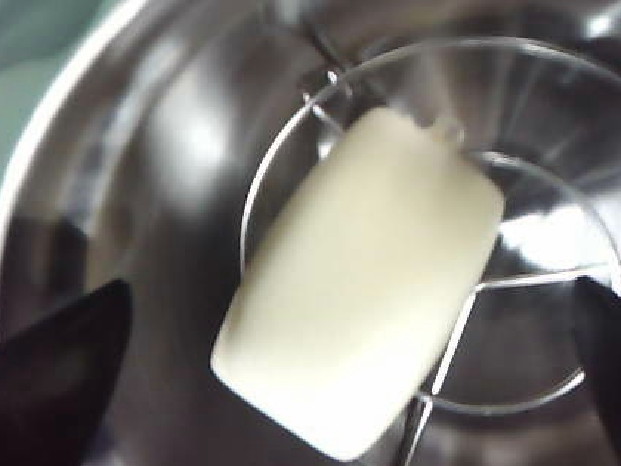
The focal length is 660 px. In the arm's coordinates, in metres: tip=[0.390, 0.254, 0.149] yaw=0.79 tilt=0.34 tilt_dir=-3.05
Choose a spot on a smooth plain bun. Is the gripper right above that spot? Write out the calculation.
Smooth plain bun: at (360, 275)
Where the gripper would land: (355, 300)
Gap right in the image ≈ 0.003 m
Gap up in the image ≈ 0.008 m
Image right, in the arm's axes = (cos(yaw), sin(yaw)) = (cos(0.79), sin(0.79)) = (0.704, 0.710)
Image up, in the arm's axes = (-sin(yaw), cos(yaw)) = (-0.710, 0.704)
Move = gap right × image right + gap up × image up = 0.003 × (0.704, 0.710) + 0.008 × (-0.710, 0.704) = (-0.004, 0.008) m
Goal = tip + move = (0.390, 0.254) + (-0.004, 0.008) = (0.386, 0.262) m
Distance to move = √((-0.004)² + 0.008²) = 0.009 m
Lined up (within 0.02 m)? 0.009 < 0.02, so yes
